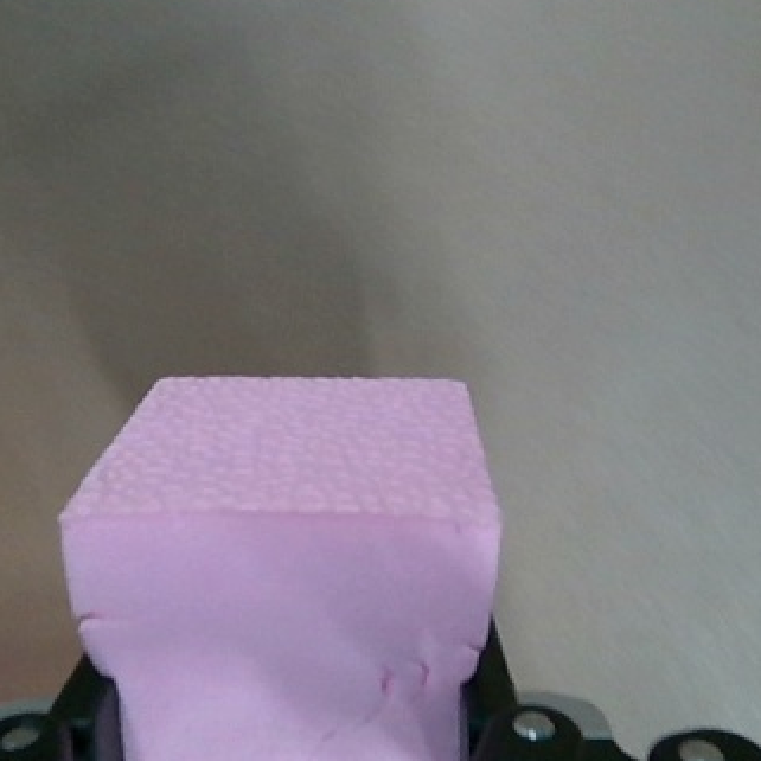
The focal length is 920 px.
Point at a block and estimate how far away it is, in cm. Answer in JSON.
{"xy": [278, 541], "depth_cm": 12.1}
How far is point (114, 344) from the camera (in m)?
0.259
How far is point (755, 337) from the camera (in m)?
0.240
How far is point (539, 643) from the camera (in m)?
0.250
